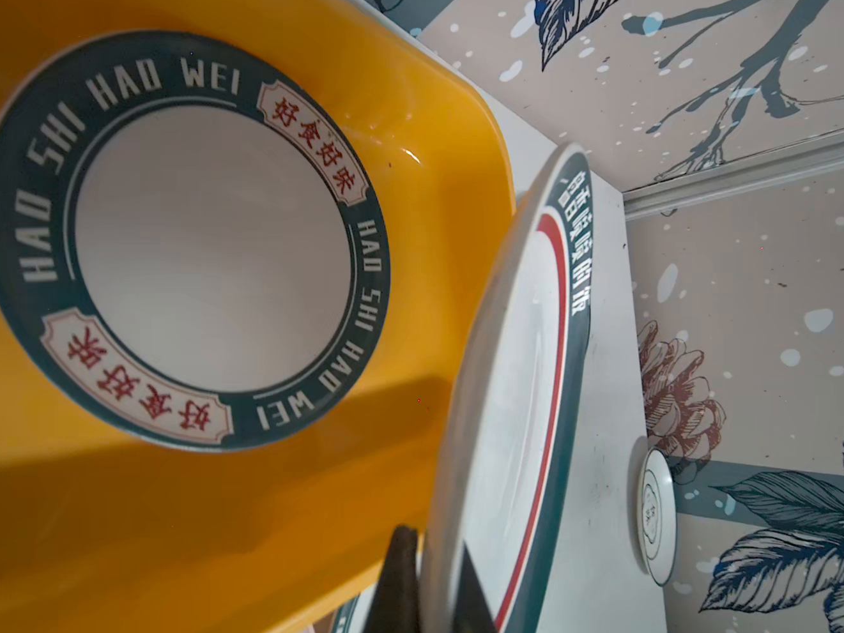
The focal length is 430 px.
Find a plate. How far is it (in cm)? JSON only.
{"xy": [185, 237], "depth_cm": 19.6}
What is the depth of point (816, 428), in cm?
61.0
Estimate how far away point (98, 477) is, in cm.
17.2
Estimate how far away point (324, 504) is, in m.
0.229
